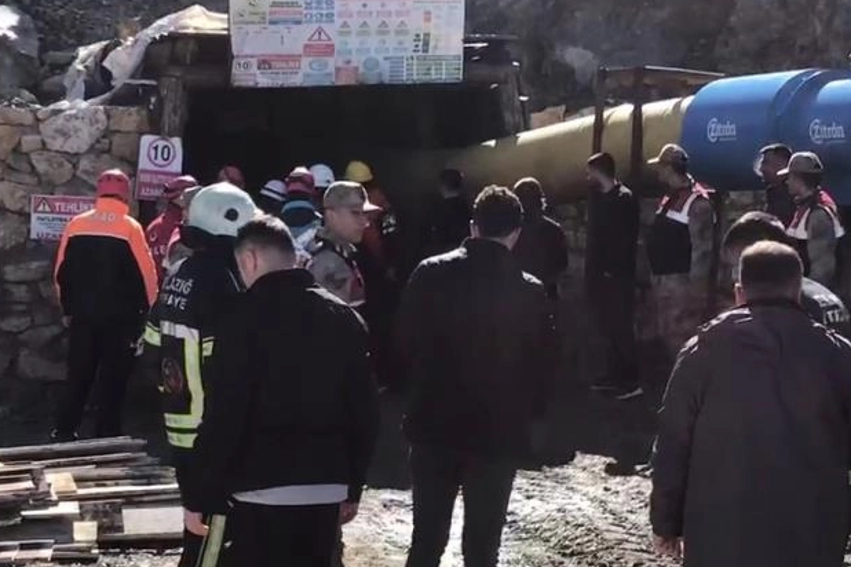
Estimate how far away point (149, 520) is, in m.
6.906
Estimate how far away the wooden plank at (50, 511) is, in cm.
673.0
